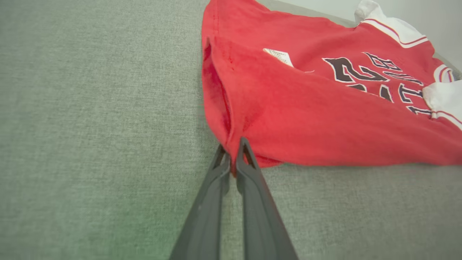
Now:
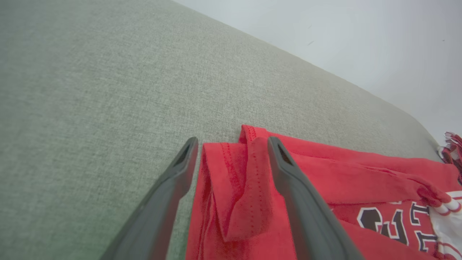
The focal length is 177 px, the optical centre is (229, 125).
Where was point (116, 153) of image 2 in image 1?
[99, 105]
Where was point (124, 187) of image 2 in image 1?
[109, 131]
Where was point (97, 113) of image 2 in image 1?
[79, 77]
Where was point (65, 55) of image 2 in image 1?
[46, 36]
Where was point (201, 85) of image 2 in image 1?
[175, 39]
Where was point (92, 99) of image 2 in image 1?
[73, 66]
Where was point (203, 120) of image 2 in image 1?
[178, 69]
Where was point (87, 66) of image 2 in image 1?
[66, 41]
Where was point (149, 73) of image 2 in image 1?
[122, 36]
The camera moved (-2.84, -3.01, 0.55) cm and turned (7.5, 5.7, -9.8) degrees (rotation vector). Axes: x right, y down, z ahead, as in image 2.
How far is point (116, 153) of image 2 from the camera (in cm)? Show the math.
Match in image 1: (99, 105)
Lens distortion: small
Without the rotation = (99, 105) rotated by (-7.5, -5.7, 9.8) degrees = (76, 103)
Parallax in y = 103 - 153 = -50 px
Pixels from centre = 103 - 125 = -22 px
Depth = (focal length * move down - pixels from centre * move ahead) / parallax = (177 * (-3.01) - (-22) * 0.55) / (-50) = (-532.77 - (-12.1)) / (-50) = -520.67 / (-50) = 10.4 cm
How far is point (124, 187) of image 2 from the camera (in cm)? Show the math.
Match in image 1: (109, 131)
Lens distortion: small
Without the rotation = (109, 131) rotated by (-7.5, -5.7, 9.8) degrees = (79, 132)
Parallax in y = 132 - 187 = -55 px
Pixels from centre = 132 - 125 = 7 px
Depth = (focal length * move down - pixels from centre * move ahead) / parallax = (177 * (-3.01) - 7 * 0.55) / (-55) = (-532.77 - 3.85) / (-55) = -536.62 / (-55) = 9.8 cm
